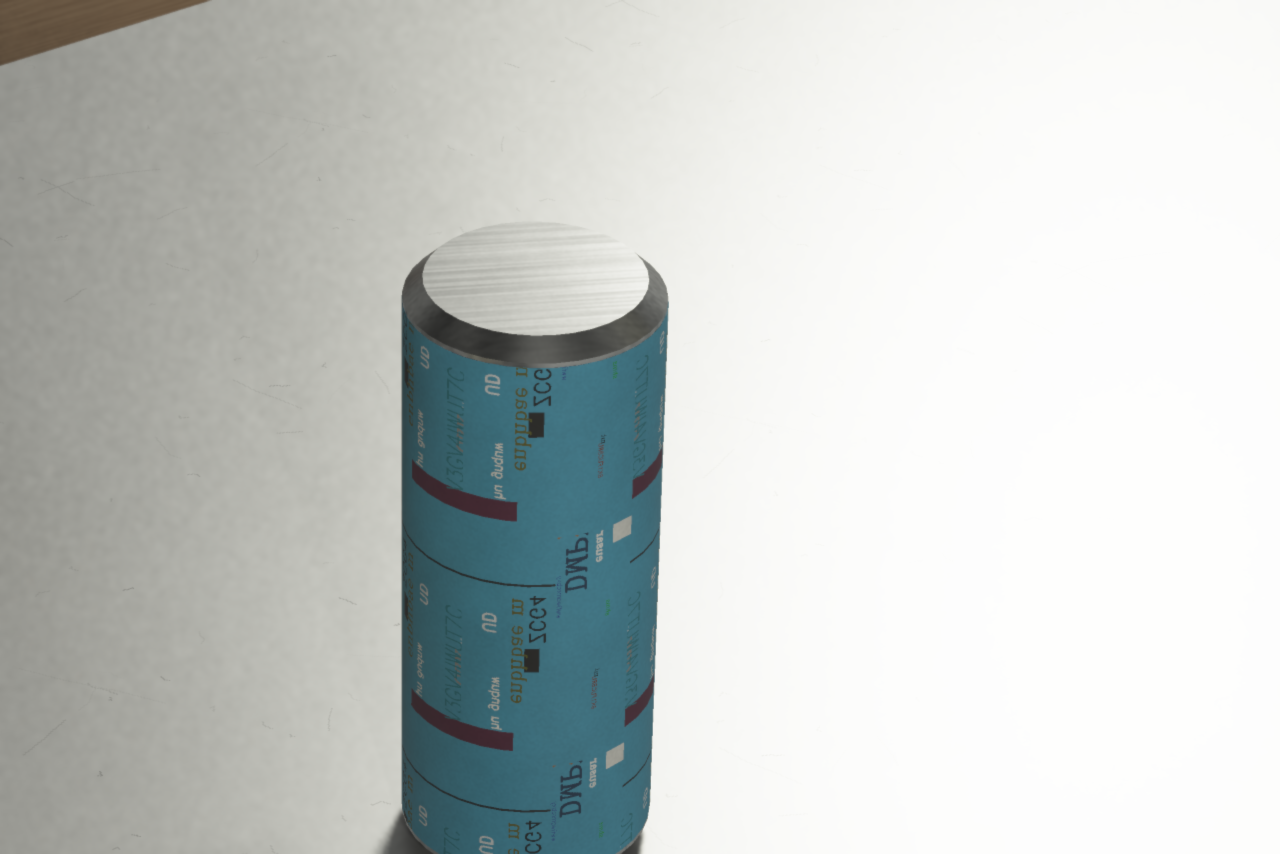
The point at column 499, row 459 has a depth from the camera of 88.5 centimeters.
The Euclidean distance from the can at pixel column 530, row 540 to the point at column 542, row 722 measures 4.5 centimeters.
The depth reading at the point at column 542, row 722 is 91.8 centimeters.
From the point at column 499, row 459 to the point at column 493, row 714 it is 6.2 centimeters.
